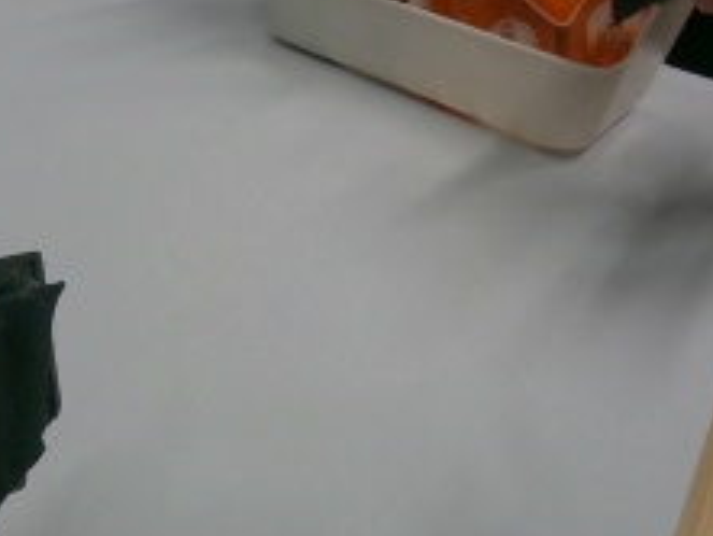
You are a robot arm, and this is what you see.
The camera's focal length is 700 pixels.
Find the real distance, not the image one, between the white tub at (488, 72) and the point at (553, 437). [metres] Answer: 0.207 metres
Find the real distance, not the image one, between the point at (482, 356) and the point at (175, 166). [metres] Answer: 0.158 metres
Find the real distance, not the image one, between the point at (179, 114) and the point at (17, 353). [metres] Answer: 0.283 metres
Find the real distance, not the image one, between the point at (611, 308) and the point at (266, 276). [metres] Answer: 0.134 metres
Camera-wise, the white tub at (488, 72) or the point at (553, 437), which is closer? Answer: the point at (553, 437)
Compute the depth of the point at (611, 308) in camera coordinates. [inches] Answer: 10.8 inches
